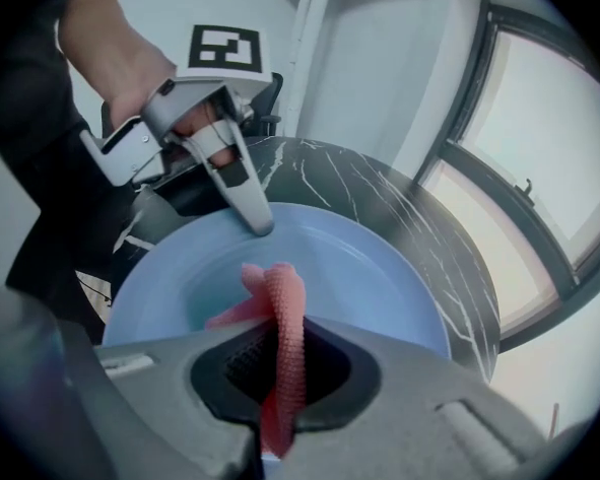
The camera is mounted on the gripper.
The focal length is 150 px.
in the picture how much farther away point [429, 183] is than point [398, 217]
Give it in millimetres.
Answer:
390 mm
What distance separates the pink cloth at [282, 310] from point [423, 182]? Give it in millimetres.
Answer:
944 mm
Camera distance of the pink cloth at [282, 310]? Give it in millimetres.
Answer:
86 mm
